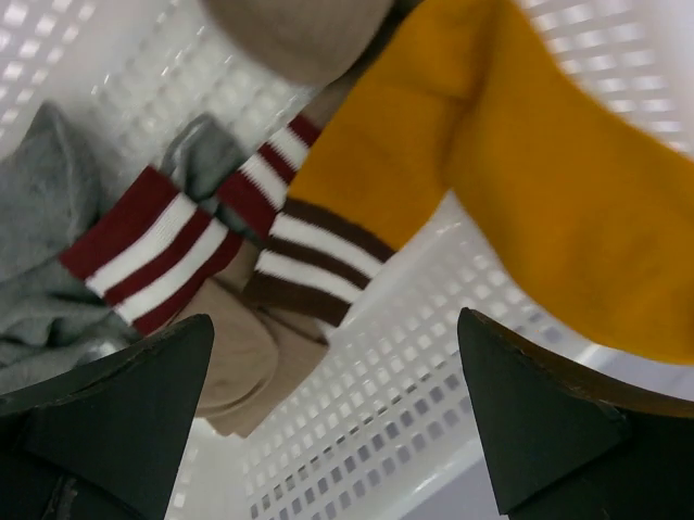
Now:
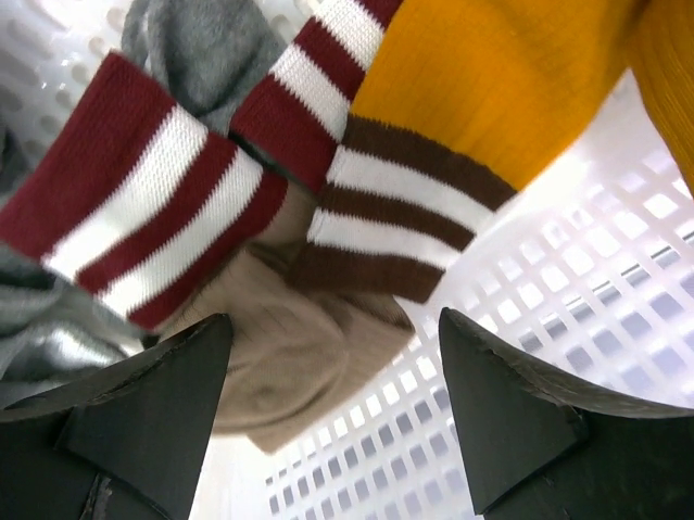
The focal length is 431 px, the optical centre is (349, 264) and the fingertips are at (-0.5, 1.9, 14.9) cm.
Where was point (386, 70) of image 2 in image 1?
[310, 170]
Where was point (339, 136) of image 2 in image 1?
[279, 207]
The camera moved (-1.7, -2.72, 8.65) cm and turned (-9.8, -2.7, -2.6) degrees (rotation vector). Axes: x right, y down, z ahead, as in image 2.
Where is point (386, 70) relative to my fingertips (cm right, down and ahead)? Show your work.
Same point in image 1: (310, 170)
Lens distortion: small
Without the rotation = (310, 170) rotated by (9.8, 2.7, 2.6) degrees = (335, 88)
Shift in x = 335 - 386 = -51 px
Pixels from centre = 335 - 349 = -14 px
Depth = (focal length * move right - pixels from centre * move ahead) / shift = (431 * (-1.7) - (-14) * 8.65) / (-51) = (-732.7 - (-121.1)) / (-51) = -611.6 / (-51) = 12.0 cm
Right of the camera = (x - centre x) * depth / focal length = (386 - 349) * 12.0 / 431 = 1.0 cm
Down from the camera = (y - centre y) * depth / focal length = (70 - 264) * 12.0 / 431 = -5.4 cm
From the fingertips = (right, down, depth) - fingertips = (1.0, -5.4, 12.0) - (-0.5, 1.9, 14.9) = (1.5, -7.3, -2.9) cm
Would the fingertips close on that exact spot? no
